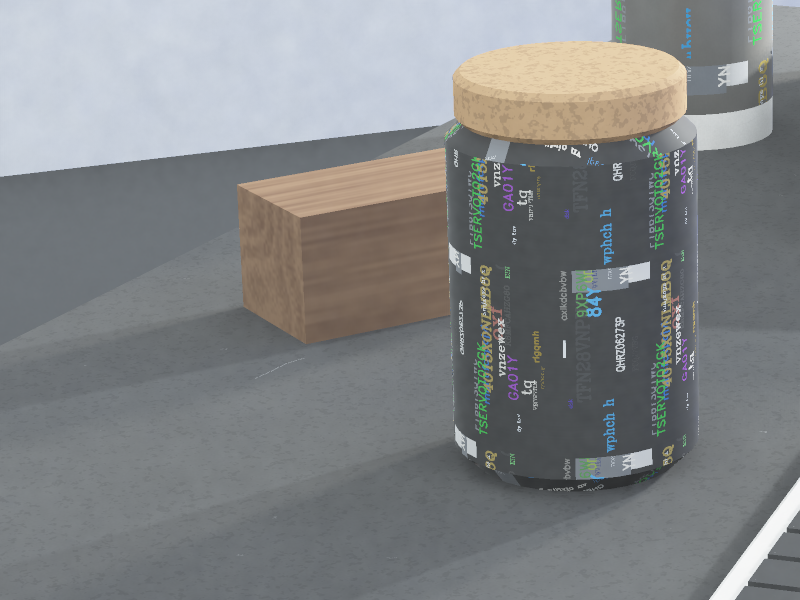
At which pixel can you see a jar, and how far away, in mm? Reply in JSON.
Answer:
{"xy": [573, 264], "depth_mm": 887}

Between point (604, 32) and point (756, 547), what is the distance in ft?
13.62

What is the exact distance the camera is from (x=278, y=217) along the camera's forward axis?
3.457 ft

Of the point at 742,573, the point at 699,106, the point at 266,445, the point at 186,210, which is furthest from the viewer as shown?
the point at 186,210

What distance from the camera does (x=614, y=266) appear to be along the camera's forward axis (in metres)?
0.89

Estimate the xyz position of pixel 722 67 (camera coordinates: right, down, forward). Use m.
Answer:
(0.131, -0.094, 1.259)

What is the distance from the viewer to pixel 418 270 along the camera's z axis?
3.497ft

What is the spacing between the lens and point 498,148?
88.7cm

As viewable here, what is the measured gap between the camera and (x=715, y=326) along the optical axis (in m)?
1.05

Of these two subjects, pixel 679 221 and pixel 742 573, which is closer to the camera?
pixel 742 573

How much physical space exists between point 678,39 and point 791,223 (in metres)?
0.12

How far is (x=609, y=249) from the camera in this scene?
0.89 metres

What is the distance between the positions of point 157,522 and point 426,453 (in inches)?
3.66

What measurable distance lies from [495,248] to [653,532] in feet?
0.31

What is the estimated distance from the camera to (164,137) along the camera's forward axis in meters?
4.77

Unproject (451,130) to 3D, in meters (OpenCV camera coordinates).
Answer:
(0.015, -0.050, 0.912)

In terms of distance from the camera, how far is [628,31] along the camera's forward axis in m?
1.27

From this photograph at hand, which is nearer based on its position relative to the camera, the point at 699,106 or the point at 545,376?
the point at 545,376
